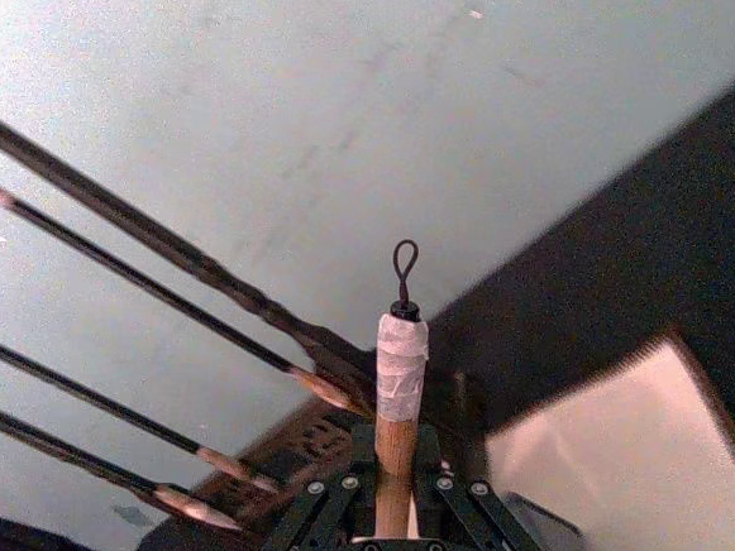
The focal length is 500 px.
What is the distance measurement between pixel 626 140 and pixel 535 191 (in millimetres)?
70

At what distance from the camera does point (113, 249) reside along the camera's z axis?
0.466 m

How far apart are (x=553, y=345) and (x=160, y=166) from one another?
329 mm

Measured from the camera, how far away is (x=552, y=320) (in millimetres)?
333

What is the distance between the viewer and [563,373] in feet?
0.980

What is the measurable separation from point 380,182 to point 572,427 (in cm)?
22.3

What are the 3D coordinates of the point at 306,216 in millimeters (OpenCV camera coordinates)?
(-51, -49, 420)

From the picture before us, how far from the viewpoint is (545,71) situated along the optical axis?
0.329 m

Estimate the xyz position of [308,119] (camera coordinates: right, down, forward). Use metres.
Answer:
(-0.043, -0.114, 0.365)

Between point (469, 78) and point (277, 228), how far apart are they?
0.196m

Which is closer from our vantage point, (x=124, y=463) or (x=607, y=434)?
(x=607, y=434)

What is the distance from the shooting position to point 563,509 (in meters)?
0.247

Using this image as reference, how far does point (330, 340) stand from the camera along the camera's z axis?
27.4 cm

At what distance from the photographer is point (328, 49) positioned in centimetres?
33.4

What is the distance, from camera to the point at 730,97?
1.020 ft

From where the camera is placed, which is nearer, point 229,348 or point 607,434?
point 607,434

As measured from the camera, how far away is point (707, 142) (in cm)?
30.6

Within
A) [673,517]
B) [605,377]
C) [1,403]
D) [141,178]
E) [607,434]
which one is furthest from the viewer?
[1,403]

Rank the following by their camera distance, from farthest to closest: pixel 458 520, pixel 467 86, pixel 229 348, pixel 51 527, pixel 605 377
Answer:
pixel 51 527 → pixel 229 348 → pixel 467 86 → pixel 605 377 → pixel 458 520

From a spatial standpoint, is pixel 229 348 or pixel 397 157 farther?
pixel 229 348

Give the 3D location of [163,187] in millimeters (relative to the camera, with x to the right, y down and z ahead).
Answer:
(-170, -73, 416)

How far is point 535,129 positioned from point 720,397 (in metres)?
0.212

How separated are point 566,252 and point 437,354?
13.9cm
